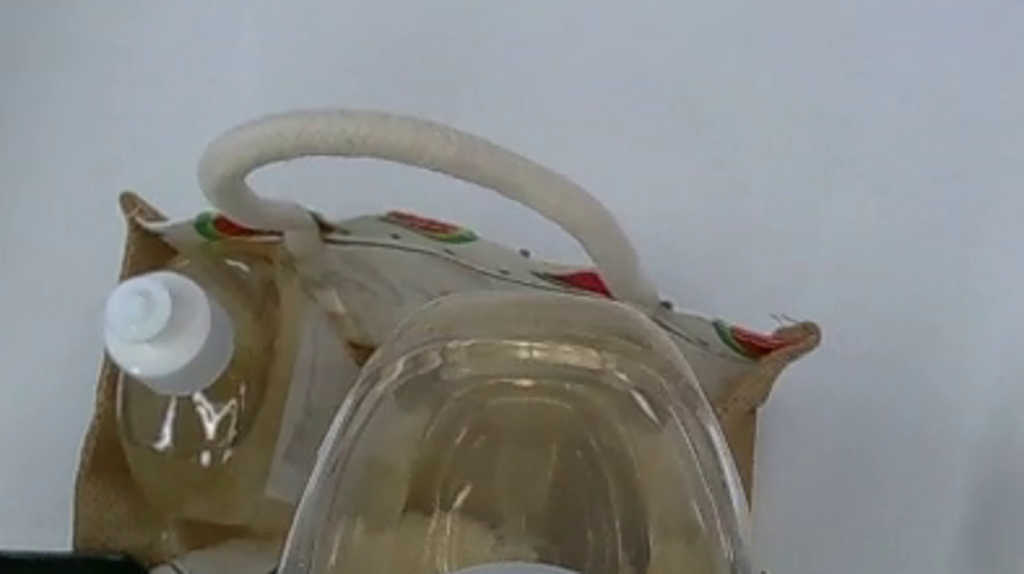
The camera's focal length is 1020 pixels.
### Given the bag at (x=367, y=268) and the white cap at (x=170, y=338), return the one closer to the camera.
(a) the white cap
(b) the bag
a

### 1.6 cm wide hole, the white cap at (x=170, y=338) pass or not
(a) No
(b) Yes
a

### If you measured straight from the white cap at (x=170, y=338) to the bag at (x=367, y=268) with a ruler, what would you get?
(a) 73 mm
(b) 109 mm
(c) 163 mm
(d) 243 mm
a

